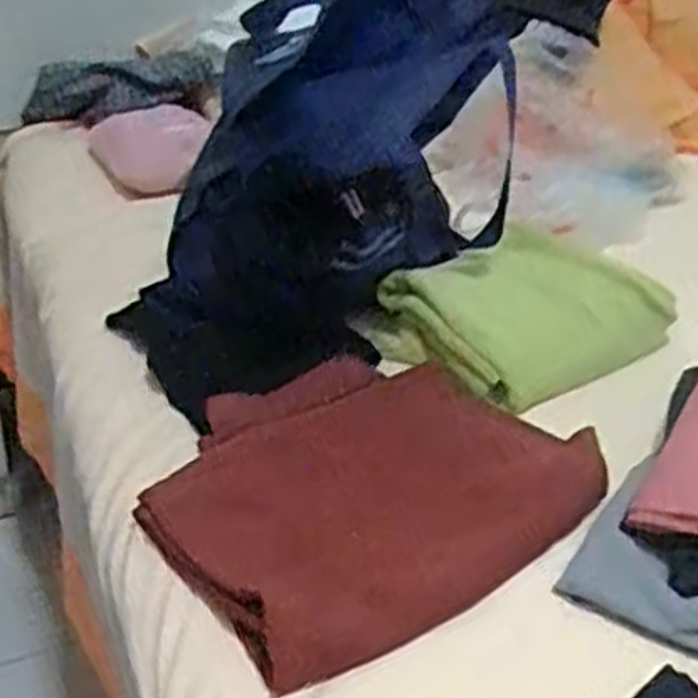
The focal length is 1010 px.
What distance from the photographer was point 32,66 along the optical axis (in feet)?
4.142

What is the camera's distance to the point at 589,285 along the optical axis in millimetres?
944

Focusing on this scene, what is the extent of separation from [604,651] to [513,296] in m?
0.360

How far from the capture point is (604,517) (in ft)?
2.260

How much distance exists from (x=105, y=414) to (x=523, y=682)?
0.431m

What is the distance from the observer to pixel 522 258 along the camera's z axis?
3.059 ft

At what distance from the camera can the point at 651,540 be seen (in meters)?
0.657

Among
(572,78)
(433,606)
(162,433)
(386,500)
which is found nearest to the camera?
(433,606)

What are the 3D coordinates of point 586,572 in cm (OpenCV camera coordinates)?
(15.5, 14.6, 66.2)

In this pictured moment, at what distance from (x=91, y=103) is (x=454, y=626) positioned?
36.15 inches

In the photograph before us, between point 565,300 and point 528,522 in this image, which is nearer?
point 528,522

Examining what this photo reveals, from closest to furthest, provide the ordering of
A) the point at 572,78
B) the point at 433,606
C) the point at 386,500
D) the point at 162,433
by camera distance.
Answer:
1. the point at 433,606
2. the point at 386,500
3. the point at 162,433
4. the point at 572,78

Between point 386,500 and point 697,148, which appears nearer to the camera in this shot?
point 386,500

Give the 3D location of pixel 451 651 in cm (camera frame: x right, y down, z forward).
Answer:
(6.5, 19.1, 63.8)

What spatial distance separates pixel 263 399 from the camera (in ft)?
2.651

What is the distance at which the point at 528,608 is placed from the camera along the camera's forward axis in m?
0.658

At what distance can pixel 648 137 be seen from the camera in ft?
4.166

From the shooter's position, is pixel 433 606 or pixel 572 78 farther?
pixel 572 78

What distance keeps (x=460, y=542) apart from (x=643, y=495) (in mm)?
129

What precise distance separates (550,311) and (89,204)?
1.662 ft

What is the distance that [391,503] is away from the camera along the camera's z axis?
2.391 feet

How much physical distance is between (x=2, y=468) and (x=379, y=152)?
76.4cm

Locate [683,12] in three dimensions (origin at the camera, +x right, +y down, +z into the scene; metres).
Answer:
(0.546, -0.549, 1.621)
